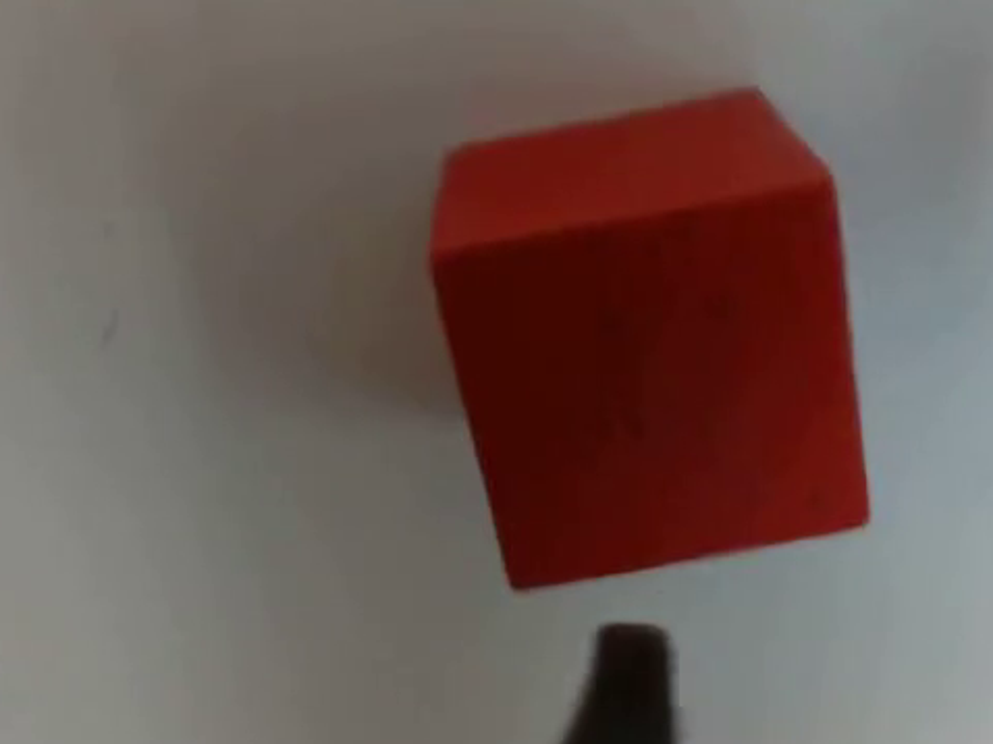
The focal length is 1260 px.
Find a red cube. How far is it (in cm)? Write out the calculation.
Location: (638, 269)
Opposite edges: (458, 373), (844, 301)
Apparent size = sqrt((844 - 458)**2 + (373 - 301)**2) = 393 px
Physical size ~ 4.8 cm
Depth = focal length * physical size / apparent size = 1260 * 4.8 / 393 = 15.4 cm
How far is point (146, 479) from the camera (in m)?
0.218
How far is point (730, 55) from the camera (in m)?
0.192
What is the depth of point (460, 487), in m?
0.220
